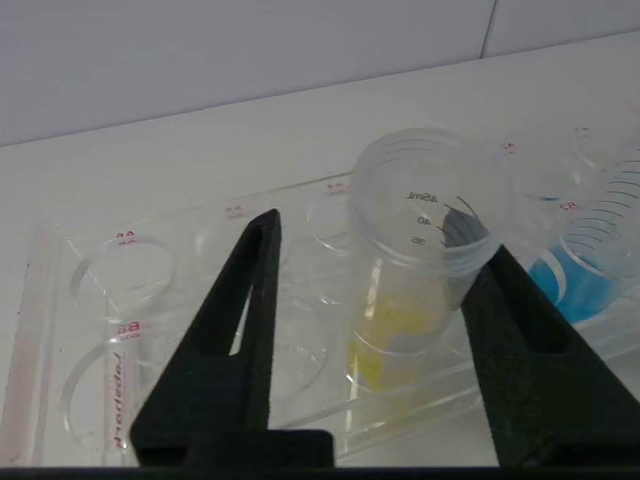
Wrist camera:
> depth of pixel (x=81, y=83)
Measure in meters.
0.281 m.
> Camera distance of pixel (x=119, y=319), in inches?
8.1 in.
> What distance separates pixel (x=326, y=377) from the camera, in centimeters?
18.2 cm.
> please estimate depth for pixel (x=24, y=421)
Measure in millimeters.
177 mm.
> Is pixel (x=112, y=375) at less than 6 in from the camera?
No.
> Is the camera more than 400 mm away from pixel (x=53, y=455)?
No.
